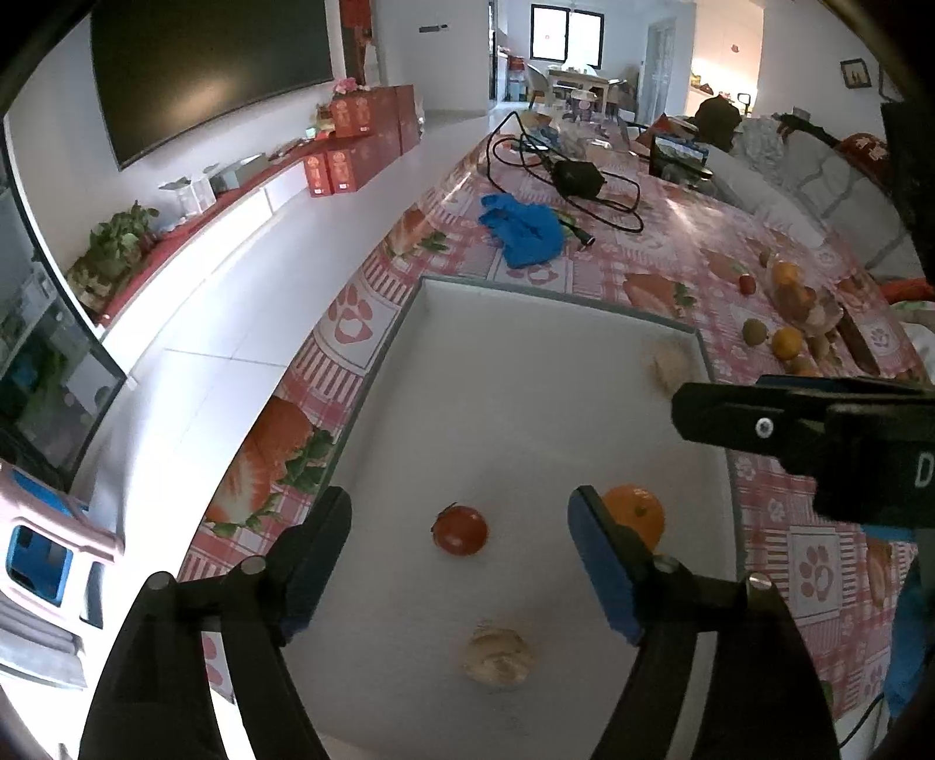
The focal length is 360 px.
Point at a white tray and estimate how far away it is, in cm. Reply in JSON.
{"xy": [501, 399], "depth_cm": 21.6}
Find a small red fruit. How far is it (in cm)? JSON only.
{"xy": [459, 531], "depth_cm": 15.2}
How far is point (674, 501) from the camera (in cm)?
17.3
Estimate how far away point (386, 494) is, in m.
0.181
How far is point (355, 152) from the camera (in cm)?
163.3
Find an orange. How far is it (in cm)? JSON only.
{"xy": [631, 505], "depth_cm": 14.6}
